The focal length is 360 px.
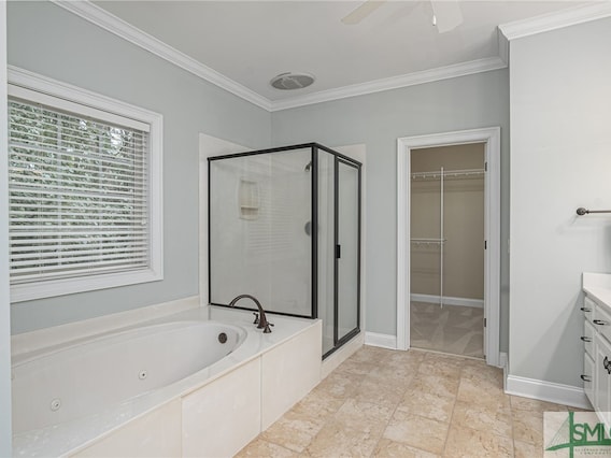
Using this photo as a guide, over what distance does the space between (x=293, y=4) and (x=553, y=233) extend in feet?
7.27

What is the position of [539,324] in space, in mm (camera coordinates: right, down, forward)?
(1573, 640, 2407)

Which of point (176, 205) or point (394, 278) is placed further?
point (394, 278)

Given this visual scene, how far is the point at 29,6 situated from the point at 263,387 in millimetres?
2465

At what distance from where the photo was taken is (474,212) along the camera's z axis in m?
5.02

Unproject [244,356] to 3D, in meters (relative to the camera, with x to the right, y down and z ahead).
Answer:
(-0.33, 0.70, 1.99)

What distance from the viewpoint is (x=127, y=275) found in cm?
252

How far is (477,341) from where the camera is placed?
3604mm

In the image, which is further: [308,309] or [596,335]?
[308,309]

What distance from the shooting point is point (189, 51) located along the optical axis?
279cm

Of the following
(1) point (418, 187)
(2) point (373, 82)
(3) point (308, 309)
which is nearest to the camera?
(3) point (308, 309)

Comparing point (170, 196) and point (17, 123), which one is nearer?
point (17, 123)

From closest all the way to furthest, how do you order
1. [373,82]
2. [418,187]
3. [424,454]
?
[424,454] → [373,82] → [418,187]

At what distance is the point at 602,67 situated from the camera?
2.23m

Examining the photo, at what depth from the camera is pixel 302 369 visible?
249cm

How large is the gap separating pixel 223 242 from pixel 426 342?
2233 millimetres

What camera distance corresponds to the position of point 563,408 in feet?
7.53

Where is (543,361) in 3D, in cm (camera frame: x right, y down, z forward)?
(160, 89, 240)

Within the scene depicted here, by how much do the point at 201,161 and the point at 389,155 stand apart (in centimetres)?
173

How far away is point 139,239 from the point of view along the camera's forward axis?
104 inches

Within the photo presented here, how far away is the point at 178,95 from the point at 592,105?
2900 mm

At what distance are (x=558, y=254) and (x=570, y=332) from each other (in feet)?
1.69

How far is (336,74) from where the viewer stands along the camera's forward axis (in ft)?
10.6
